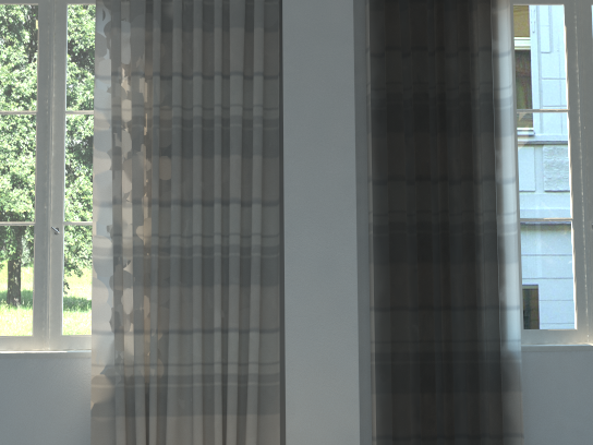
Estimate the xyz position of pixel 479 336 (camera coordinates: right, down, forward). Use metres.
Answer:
(0.96, 0.60, 5.00)

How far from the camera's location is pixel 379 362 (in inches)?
196

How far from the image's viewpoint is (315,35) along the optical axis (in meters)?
5.14

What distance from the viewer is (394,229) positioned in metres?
4.97

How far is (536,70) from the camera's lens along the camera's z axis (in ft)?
17.5

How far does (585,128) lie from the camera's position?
528cm

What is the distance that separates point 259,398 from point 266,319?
41 cm

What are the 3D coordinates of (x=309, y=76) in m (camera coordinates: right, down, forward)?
(0.07, -0.76, 5.10)

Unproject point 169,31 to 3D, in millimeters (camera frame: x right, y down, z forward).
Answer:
(-675, -1019, 5247)

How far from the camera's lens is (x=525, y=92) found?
5.32m

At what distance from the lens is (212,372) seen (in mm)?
4949

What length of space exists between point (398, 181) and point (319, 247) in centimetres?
53

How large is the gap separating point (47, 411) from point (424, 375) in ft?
6.37

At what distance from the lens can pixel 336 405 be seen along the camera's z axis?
4.86 metres

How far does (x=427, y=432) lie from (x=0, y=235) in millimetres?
2479

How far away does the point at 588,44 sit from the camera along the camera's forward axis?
534 cm

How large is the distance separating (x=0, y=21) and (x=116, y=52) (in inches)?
29.1

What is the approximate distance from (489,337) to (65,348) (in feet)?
7.28

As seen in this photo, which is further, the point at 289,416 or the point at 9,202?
the point at 9,202

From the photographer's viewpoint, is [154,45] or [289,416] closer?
[289,416]
